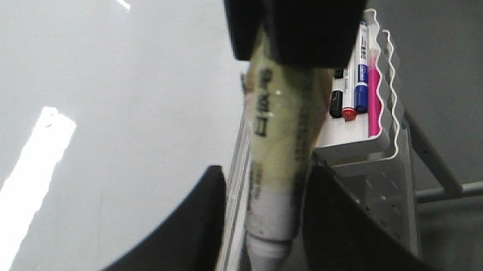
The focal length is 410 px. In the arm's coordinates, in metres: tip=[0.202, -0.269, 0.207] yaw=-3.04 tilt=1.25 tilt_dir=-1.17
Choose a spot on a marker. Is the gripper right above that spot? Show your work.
Marker: at (278, 146)
Going straight down, the gripper lands at: (263, 195)
Gap right in the image ≈ 0.015 m
Gap up in the image ≈ 0.002 m
Image right, in the arm's axes = (cos(yaw), sin(yaw)) = (cos(-3.04), sin(-3.04)) = (-0.995, -0.101)
Image up, in the arm's axes = (-sin(yaw), cos(yaw)) = (0.101, -0.995)
Move = gap right · image right + gap up · image up = 0.015 · (-0.995, -0.101) + 0.002 · (0.101, -0.995) = (-0.015, -0.004) m
Target = tip + move = (0.202, -0.269) + (-0.015, -0.004) = (0.187, -0.273) m
Distance to move = √((-0.015)² + (-0.004)²) = 0.016 m
Lined up (within 0.02 m)? 0.016 < 0.02, so yes
